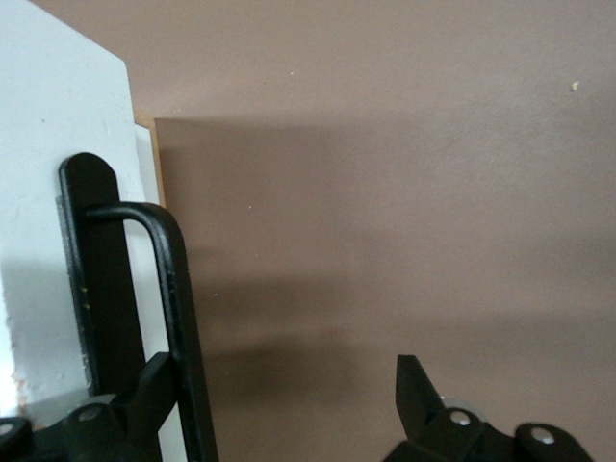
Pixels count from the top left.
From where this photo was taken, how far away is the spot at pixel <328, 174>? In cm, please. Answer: 28.3
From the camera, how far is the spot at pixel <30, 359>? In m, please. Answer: 0.130
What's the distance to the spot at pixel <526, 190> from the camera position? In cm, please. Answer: 26.0
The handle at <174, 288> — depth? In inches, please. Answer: 5.5
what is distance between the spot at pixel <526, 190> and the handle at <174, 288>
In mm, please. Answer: 240
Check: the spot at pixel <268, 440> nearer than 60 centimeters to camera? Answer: yes
